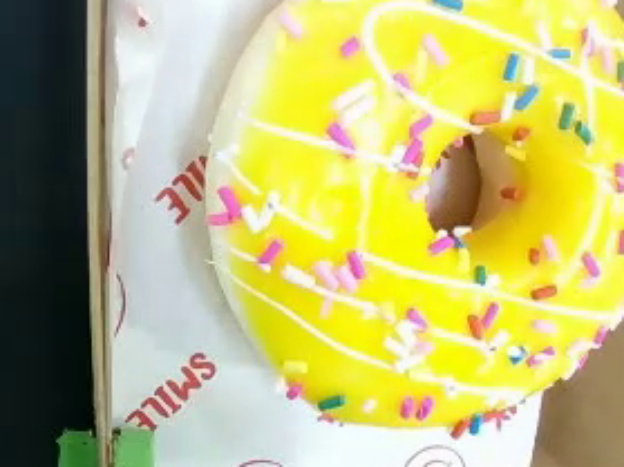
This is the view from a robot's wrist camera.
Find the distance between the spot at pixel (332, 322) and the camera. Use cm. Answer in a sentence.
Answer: The camera is separated from the spot at pixel (332, 322) by 12.1 centimeters.
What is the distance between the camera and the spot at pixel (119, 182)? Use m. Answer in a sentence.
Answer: Seen from the camera, the spot at pixel (119, 182) lies at a depth of 0.131 meters.
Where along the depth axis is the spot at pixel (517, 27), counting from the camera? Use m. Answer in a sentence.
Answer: The range from the camera to the spot at pixel (517, 27) is 0.119 meters.
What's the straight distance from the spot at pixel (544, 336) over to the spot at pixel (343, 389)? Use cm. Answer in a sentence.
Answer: The spot at pixel (343, 389) lies at a distance from the spot at pixel (544, 336) of about 4.0 centimeters.
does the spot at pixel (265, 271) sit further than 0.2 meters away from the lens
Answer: No
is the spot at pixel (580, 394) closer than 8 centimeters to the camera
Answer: No
